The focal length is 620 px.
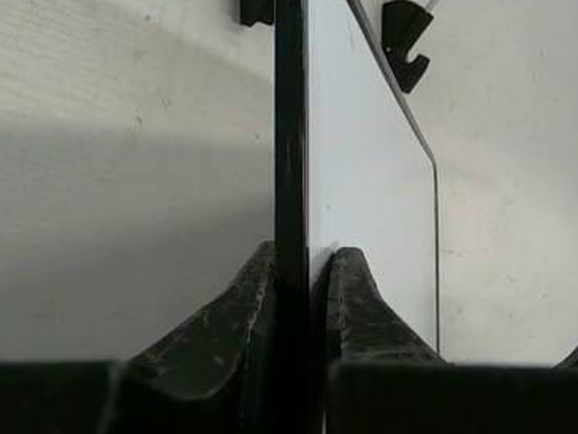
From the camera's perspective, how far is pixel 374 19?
46.7cm

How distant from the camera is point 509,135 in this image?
0.622m

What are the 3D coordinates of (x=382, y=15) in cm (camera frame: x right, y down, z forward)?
(7.3, -15.7, 47.3)

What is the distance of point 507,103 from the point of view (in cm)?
62.5

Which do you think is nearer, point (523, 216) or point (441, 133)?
point (441, 133)

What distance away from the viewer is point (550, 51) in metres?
0.712

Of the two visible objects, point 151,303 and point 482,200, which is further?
point 482,200

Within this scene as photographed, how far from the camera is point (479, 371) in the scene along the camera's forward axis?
0.033 m

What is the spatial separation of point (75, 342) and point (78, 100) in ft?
0.377

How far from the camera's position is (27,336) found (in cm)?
28.5

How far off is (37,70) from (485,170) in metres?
0.425

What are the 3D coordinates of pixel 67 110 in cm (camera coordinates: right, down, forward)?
(-10.4, -5.1, 29.9)

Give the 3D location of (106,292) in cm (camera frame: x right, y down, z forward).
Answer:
(-8.8, 3.6, 31.2)

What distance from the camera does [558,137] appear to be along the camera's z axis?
71.6cm

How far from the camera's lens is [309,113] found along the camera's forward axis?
0.119 metres

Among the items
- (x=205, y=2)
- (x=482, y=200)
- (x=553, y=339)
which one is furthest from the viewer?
(x=553, y=339)

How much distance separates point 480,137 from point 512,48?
5.08 inches

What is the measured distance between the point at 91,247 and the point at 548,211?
545mm

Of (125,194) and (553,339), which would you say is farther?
(553,339)

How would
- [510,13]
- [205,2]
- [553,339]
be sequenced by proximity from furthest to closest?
[553,339] → [510,13] → [205,2]

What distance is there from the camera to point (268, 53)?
1.280 ft

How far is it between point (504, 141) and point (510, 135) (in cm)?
1.6

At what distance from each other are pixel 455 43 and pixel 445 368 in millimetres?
566
